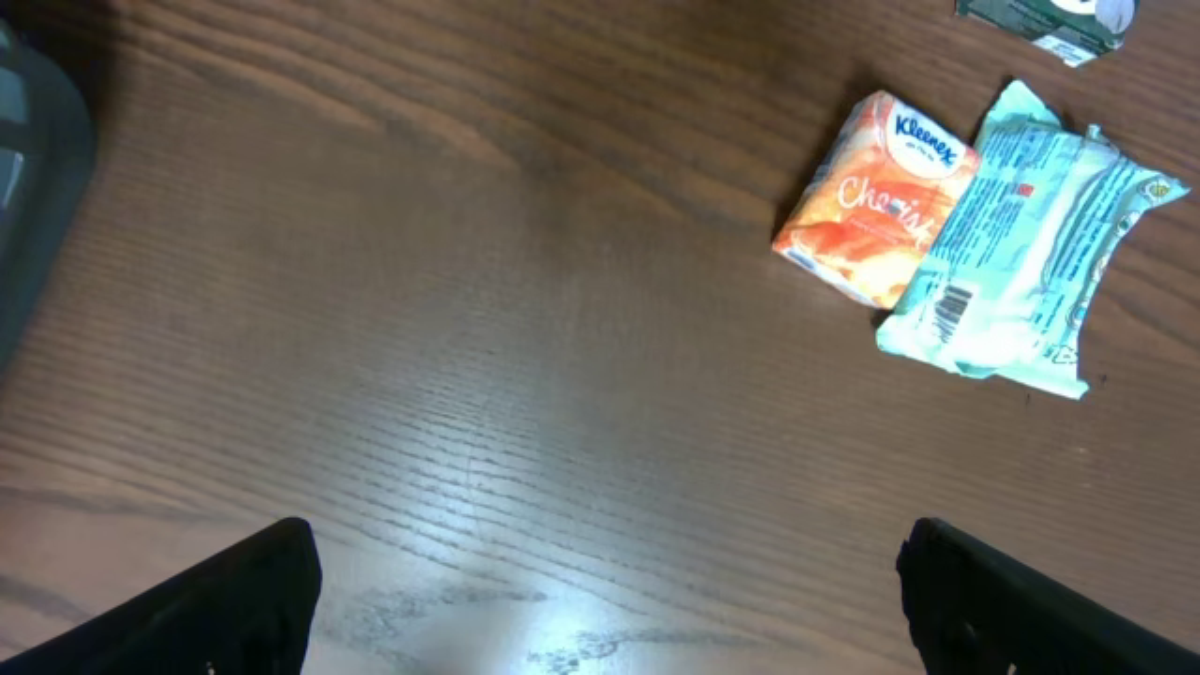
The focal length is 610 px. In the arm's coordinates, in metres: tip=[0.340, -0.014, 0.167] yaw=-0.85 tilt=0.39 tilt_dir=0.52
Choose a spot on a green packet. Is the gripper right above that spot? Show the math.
Green packet: pixel (985, 321)
Spot straight below the gripper: (568, 387)
Gap right in the image ≈ 0.170 m
Gap up in the image ≈ 0.032 m
Image right, in the arm's axes = (cos(yaw), sin(yaw)) = (cos(-0.85), sin(-0.85)) = (0.660, -0.751)
Image up, in the arm's axes = (-sin(yaw), cos(yaw)) = (0.751, 0.660)
Move = gap right * image right + gap up * image up = 0.170 * (0.660, -0.751) + 0.032 * (0.751, 0.660) = (0.136, -0.107) m
Target = tip + move = (0.340, -0.014) + (0.136, -0.107) = (0.476, -0.121) m
Distance to move = sqrt(0.136^2 + (-0.107)^2) = 0.173 m
Lined up (within 0.02 m)? 0.173 >= 0.02, so no
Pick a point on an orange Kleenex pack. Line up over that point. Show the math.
Orange Kleenex pack: pixel (885, 190)
Spot straight below the gripper: (568, 387)
Gap right in the image ≈ 0.125 m
Gap up in the image ≈ 0.083 m
Image right, in the arm's axes = (cos(yaw), sin(yaw)) = (cos(-0.85), sin(-0.85)) = (0.660, -0.751)
Image up, in the arm's axes = (-sin(yaw), cos(yaw)) = (0.751, 0.660)
Move = gap right * image right + gap up * image up = 0.125 * (0.660, -0.751) + 0.083 * (0.751, 0.660) = (0.145, -0.039) m
Target = tip + move = (0.340, -0.014) + (0.145, -0.039) = (0.485, -0.053) m
Distance to move = sqrt(0.145^2 + (-0.039)^2) = 0.150 m
Lined up before the move (within 0.02 m)? 0.150 >= 0.02, so no
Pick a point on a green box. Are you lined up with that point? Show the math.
Green box: pixel (1077, 29)
Spot straight below the gripper: (568, 387)
Gap right in the image ≈ 0.208 m
Gap up in the image ≈ 0.152 m
Image right, in the arm's axes = (cos(yaw), sin(yaw)) = (cos(-0.85), sin(-0.85)) = (0.660, -0.751)
Image up, in the arm's axes = (-sin(yaw), cos(yaw)) = (0.751, 0.660)
Move = gap right * image right + gap up * image up = 0.208 * (0.660, -0.751) + 0.152 * (0.751, 0.660) = (0.251, -0.056) m
Target = tip + move = (0.340, -0.014) + (0.251, -0.056) = (0.591, -0.070) m
Distance to move = sqrt(0.251^2 + (-0.056)^2) = 0.257 m
Lined up (within 0.02 m)? 0.257 >= 0.02, so no
